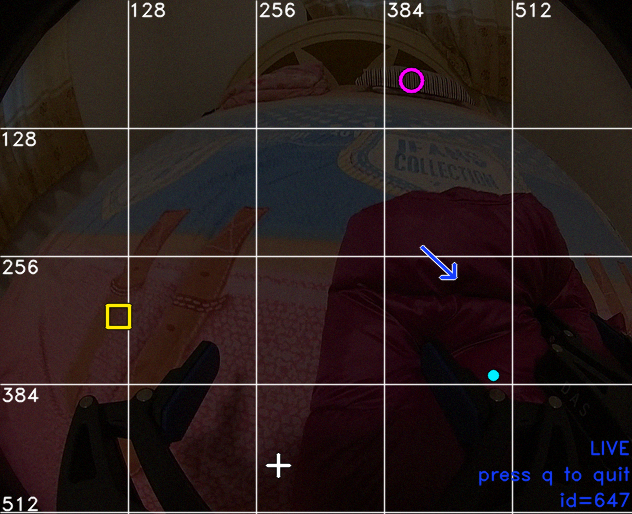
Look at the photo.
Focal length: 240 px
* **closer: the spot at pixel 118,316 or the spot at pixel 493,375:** the spot at pixel 493,375
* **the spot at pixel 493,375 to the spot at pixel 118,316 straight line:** 268 mm
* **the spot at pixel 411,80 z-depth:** 857 mm
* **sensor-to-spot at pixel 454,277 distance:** 98 mm
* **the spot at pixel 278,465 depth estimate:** 93 mm
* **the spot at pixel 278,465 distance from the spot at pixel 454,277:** 125 mm
